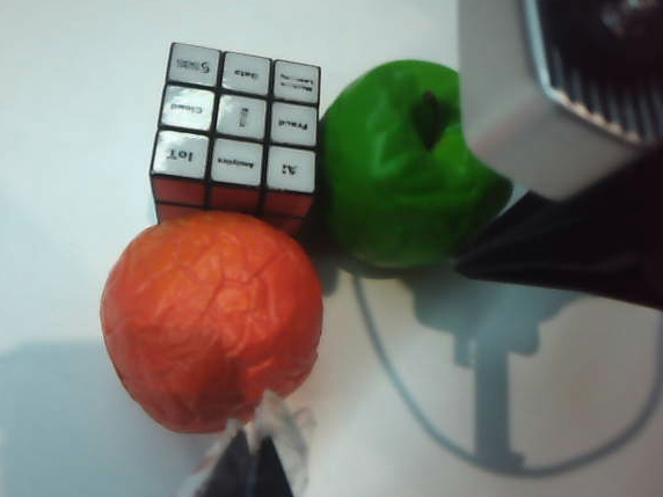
If you cut out the apple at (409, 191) and the orange fruit at (213, 301) and pasted them in a row keeping their left-to-right order, which would be leftmost, the orange fruit at (213, 301) or the apple?
the orange fruit
To grab the orange fruit at (213, 301) from the side while staying clear of the apple, approach from its right or left side, camera's view?
left
Which side of the photo, bottom or top, should a crop start from so that the cube at (237, 136) disappears before the orange fruit at (213, 301)?
top
If a horizontal line swept down the image from its top edge, which would it touch first, the apple or the orange fruit at (213, 301)?
the apple
